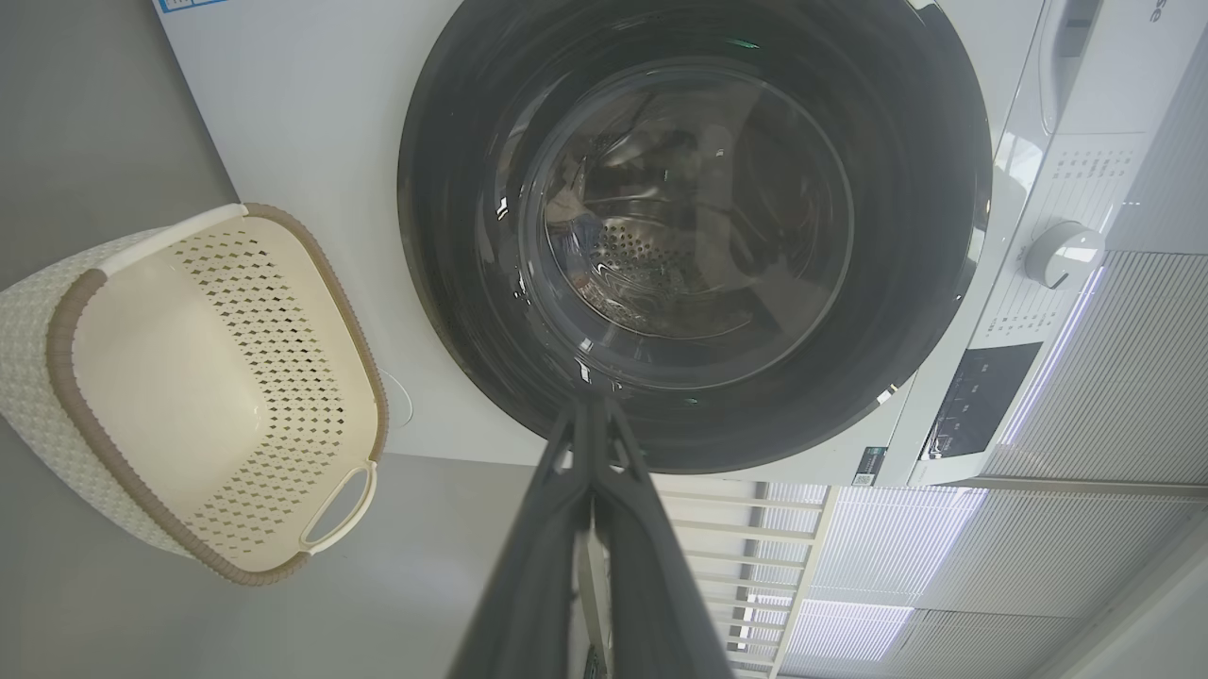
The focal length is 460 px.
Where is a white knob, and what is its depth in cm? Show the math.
Position in the image: (1061, 256)
Edge pixels: (1047, 286), (1079, 223)
Size in the image = √((1079 − 1047)² + (286 − 223)²) = 71 px
Physical size ≈ 5.7 cm
Depth = focal length × physical size ÷ size in the image = 460 × 5.7 ÷ 71 = 36.9 cm
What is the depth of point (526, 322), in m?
0.48
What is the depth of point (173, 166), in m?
0.42
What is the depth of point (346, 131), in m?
0.40
